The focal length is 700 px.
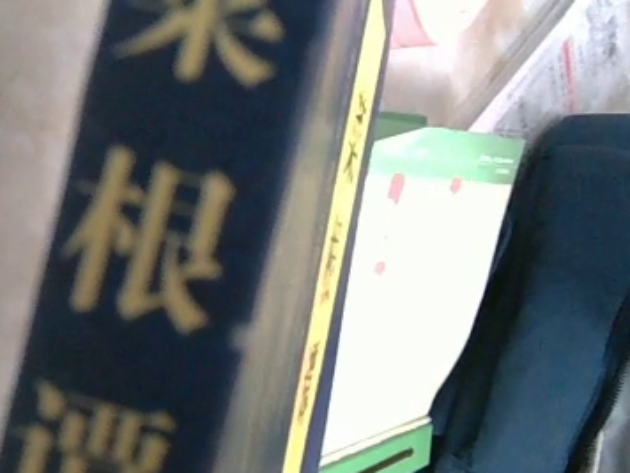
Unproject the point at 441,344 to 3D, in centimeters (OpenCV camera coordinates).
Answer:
(5.0, 4.4, 29.1)

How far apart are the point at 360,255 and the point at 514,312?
0.379 feet

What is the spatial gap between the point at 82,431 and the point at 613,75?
47.4cm

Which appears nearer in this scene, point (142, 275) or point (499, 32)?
point (142, 275)

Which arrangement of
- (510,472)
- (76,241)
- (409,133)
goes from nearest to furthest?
(76,241) → (409,133) → (510,472)

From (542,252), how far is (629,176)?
4.8 cm

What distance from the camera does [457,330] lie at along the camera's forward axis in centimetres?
29.4

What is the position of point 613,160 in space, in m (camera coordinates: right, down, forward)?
(0.128, -0.032, 0.330)

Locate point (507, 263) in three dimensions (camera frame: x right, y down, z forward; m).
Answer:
(0.086, 0.013, 0.334)

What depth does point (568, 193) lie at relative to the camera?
0.33 metres

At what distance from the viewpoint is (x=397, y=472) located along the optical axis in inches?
11.38

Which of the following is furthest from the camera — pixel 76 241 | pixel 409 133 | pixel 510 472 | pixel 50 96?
pixel 510 472

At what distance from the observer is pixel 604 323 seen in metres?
0.31

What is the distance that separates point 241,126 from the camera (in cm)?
4.6

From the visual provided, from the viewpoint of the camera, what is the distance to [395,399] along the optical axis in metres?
0.28

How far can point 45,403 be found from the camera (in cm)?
4.3

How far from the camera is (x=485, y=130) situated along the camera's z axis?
33.7cm

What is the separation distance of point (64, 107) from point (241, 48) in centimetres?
13.9

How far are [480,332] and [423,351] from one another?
0.05 m

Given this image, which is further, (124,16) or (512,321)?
(512,321)

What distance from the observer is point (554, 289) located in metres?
0.31

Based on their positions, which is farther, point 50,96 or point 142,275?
point 50,96
